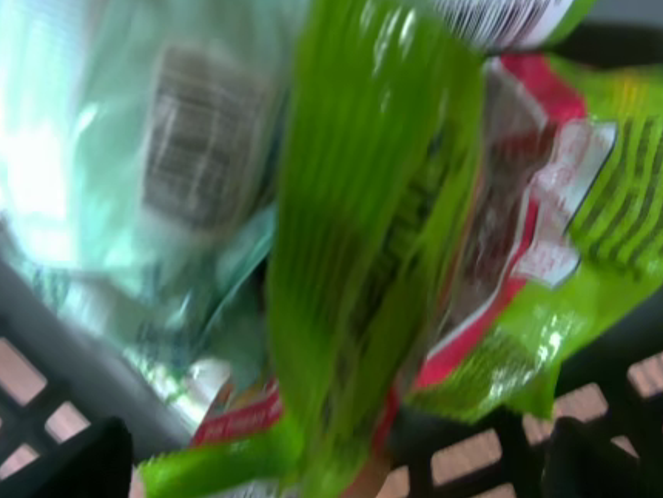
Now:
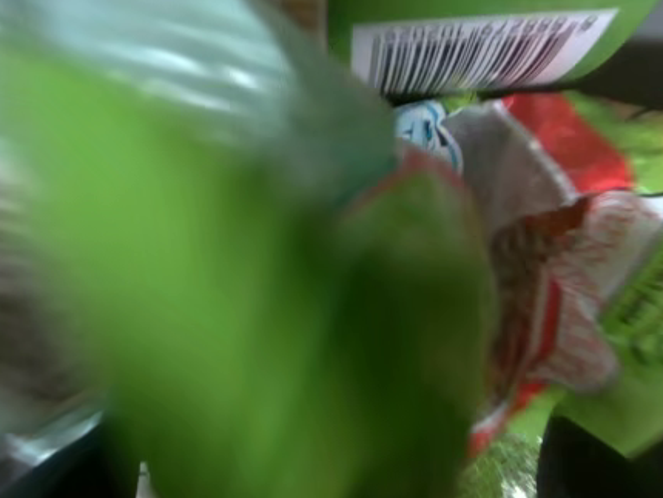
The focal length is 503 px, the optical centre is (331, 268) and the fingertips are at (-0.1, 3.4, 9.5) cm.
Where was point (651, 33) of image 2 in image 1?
[622, 18]
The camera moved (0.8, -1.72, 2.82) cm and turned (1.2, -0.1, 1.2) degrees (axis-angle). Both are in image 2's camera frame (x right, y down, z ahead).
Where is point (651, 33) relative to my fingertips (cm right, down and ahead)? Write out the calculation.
Same point in image 1: (622, 18)
Lens distortion: small
Without the rotation = (622, 18) rotated by (-1.2, 0.1, -1.2) degrees = (615, 25)
Disparity in x = 615 - 651 = -36 px
Pixels from centre = 615 - 331 = 284 px
Depth = (focal length * move right - pixels from centre * move ahead) / disparity = (503 * 0.8 - 284 * 2.82) / (-36) = (402.4 - 800.88) / (-36) = -398.48 / (-36) = 11.1 cm
Right of the camera ~ 7.2 cm
Down from the camera ~ -5.3 cm
From the fingertips = (right, down, depth) - fingertips = (7.2, -5.3, 11.1) - (-0.1, 3.4, 9.5) = (7.3, -8.7, 1.6) cm
Would the fingertips close on that exact spot? no
